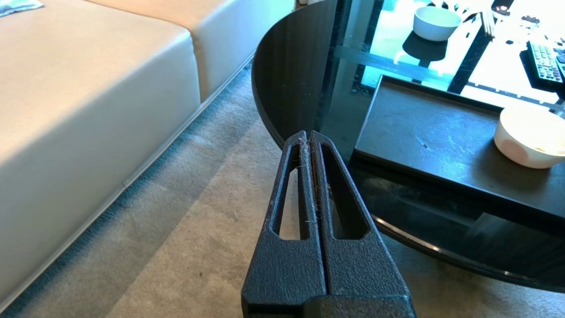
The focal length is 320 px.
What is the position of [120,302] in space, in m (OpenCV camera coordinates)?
(-0.390, 0.345, 0.753)

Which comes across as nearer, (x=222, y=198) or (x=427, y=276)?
(x=427, y=276)

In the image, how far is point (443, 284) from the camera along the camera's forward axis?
2.748ft

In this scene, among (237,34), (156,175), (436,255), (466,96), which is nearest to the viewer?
(436,255)

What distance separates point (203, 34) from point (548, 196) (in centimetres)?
88.7

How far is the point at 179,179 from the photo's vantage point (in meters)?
1.021

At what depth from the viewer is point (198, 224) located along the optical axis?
2.996 ft

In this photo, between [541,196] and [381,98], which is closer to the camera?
[541,196]

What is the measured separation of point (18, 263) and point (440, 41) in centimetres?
107.6

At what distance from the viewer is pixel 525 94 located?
0.681 meters

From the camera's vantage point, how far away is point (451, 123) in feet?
1.919

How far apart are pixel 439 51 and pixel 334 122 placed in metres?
0.418

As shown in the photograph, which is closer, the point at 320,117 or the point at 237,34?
the point at 320,117

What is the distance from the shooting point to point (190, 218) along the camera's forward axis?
0.925 meters

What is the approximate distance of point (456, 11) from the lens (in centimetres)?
97.4

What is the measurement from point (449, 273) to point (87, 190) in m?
0.934

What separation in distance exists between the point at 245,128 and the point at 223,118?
4.01 inches

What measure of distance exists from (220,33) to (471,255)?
0.921 m

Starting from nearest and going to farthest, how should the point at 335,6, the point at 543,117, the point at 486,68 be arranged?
the point at 543,117, the point at 486,68, the point at 335,6

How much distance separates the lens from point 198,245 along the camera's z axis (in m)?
0.868

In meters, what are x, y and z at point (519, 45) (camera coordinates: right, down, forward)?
(0.624, -0.299, 0.832)

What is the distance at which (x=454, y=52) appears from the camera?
0.791 metres

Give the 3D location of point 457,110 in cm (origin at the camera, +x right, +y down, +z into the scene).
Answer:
(34.0, -9.5, 61.4)
